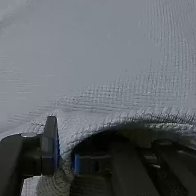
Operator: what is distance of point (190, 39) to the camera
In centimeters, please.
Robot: Around 15.9 centimeters.
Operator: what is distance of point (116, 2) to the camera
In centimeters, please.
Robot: Around 21.1 centimeters.
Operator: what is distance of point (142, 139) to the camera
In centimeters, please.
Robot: Around 10.5 centimeters.
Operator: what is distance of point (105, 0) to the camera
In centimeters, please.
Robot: Around 21.9 centimeters.
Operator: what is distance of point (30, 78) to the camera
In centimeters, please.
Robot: Around 20.8 centimeters.
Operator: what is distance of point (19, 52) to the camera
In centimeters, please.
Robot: Around 22.8 centimeters.
